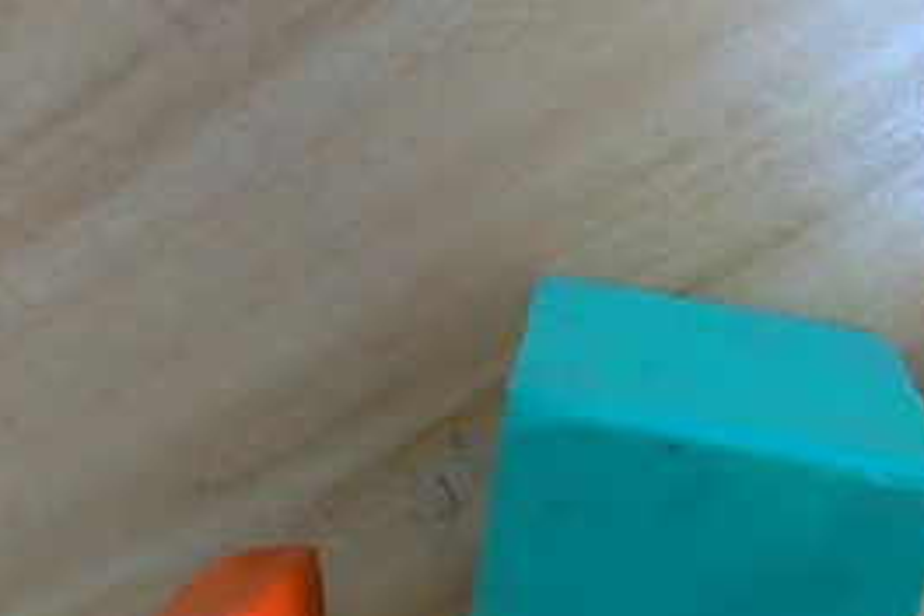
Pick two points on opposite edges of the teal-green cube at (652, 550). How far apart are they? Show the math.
Physical size ≈ 3.9 cm
Endpoints: (489, 522), (923, 599)
Apparent size = √((923 − 489)² + (599 − 522)²) = 441 px
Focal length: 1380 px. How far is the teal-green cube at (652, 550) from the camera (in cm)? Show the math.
Distance = focal length × physical size ÷ apparent size = 1380 × 3.9 ÷ 441 = 12.2 cm
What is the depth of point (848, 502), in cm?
12.0
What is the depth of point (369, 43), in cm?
14.4
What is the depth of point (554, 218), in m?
0.151
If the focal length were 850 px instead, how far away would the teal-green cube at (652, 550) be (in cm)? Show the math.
Distance = focal length × physical size ÷ apparent size = 850 × 3.9 ÷ 441 = 7.5 cm
